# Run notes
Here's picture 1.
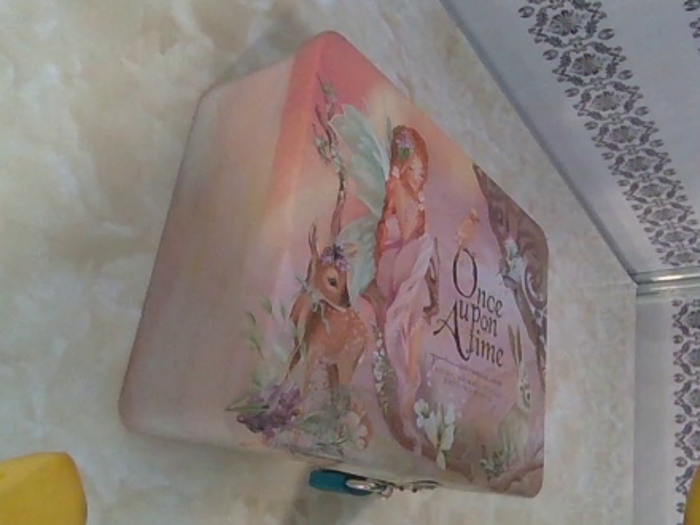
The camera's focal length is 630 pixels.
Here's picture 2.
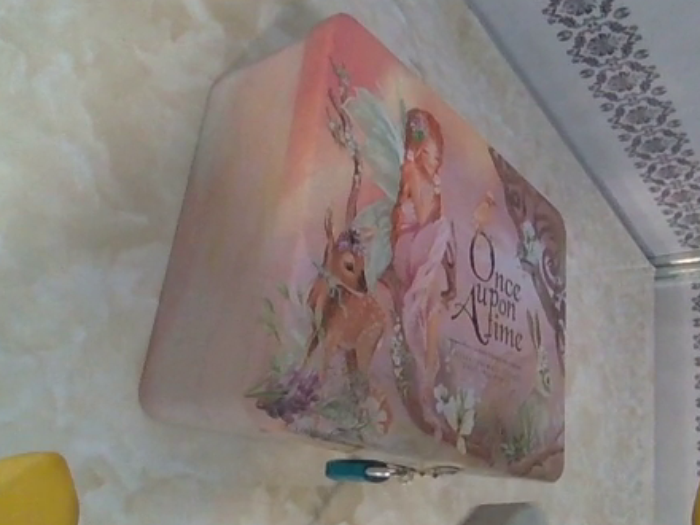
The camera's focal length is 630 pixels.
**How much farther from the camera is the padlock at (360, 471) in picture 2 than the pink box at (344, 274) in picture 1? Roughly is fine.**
6 centimeters

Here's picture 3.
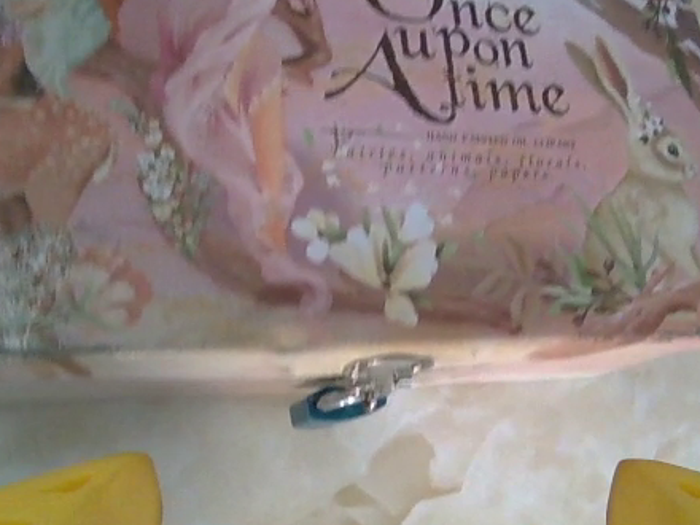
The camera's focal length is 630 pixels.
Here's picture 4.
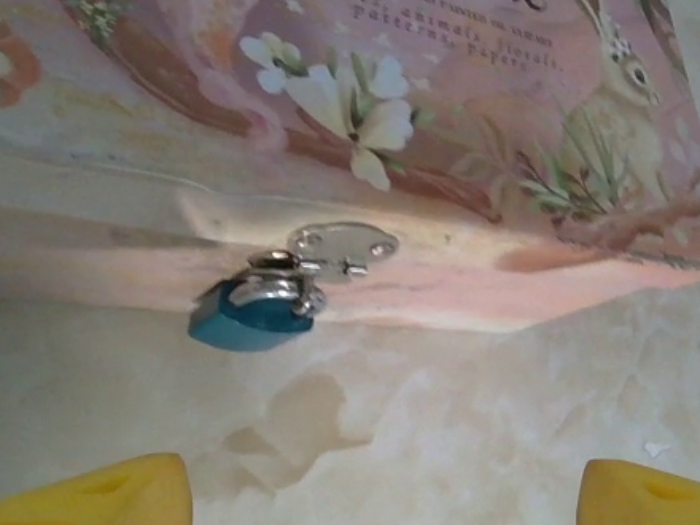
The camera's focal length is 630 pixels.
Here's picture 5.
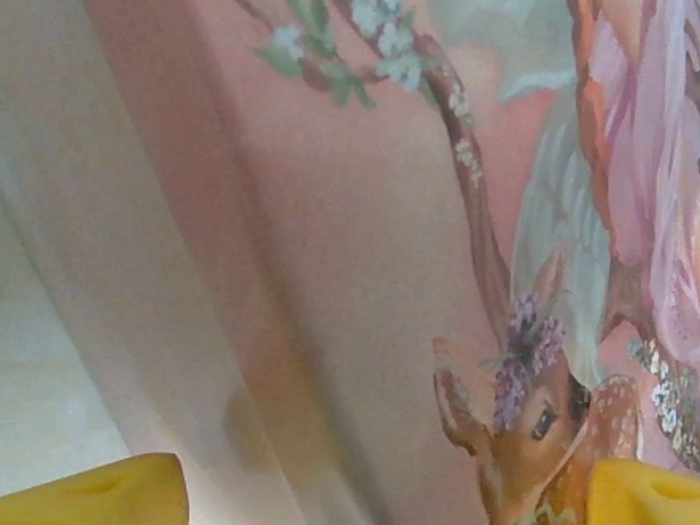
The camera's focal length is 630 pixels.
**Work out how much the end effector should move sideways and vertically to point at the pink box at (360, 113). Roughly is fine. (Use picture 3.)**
left 1 centimeter, up 3 centimeters

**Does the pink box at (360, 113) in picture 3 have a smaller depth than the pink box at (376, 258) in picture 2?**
yes

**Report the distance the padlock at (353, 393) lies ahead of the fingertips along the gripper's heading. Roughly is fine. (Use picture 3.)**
about 6 centimeters

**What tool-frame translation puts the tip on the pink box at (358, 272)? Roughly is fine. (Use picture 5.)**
left 0 centimeters, up 4 centimeters, back 2 centimeters

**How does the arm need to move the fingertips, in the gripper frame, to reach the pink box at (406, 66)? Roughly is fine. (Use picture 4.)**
right 0 centimeters, up 5 centimeters, forward 7 centimeters

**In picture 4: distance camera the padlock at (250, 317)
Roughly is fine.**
about 14 centimeters

